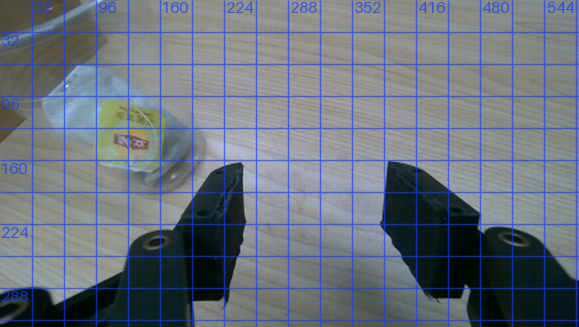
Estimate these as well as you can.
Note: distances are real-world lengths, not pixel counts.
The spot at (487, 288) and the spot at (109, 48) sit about 27 cm from each other.
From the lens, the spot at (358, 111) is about 17 cm away.
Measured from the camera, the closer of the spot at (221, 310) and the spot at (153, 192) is the spot at (221, 310).
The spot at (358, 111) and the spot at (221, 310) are 12 cm apart.
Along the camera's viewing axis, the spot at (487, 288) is 6 cm out.
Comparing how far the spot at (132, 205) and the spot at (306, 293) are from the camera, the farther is the spot at (132, 205).
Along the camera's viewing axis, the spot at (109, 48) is 23 cm out.
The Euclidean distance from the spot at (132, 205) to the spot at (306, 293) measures 10 cm.
